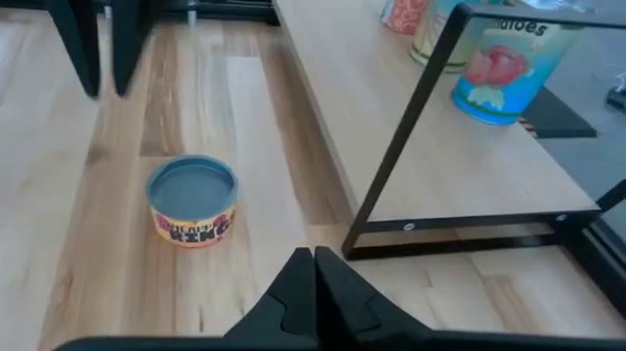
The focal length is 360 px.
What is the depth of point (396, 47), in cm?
42.4
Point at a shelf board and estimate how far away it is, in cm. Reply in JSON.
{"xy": [475, 169], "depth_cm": 29.2}
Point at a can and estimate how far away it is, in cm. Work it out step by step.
Location: (192, 185)
Edge pixels: (191, 155), (191, 247)
Span in the image = 247 - 155 = 92 px
Real span ≈ 6.7 cm
Depth = focal length * real span / span in the image = 360 * 6.7 / 92 = 26.2 cm
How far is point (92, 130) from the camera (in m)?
0.335
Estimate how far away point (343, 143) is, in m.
0.294
